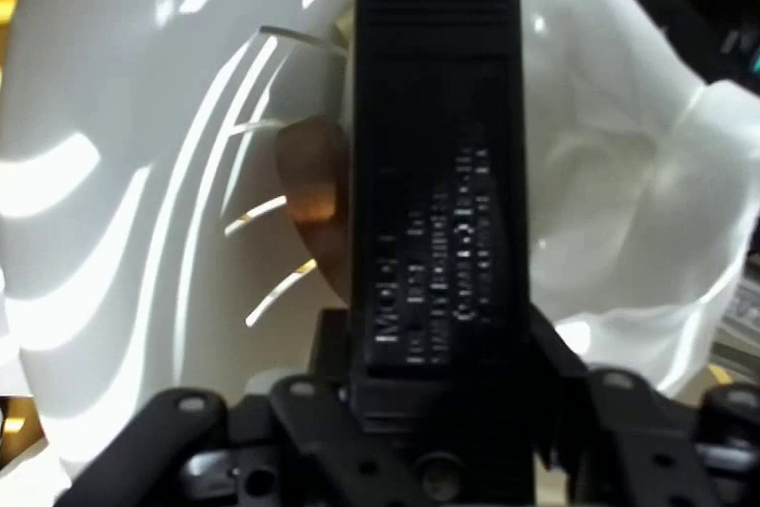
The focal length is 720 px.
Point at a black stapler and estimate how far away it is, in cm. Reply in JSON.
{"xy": [436, 170], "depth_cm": 15.1}
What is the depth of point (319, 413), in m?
0.117
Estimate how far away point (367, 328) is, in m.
0.144
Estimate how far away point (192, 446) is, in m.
0.108
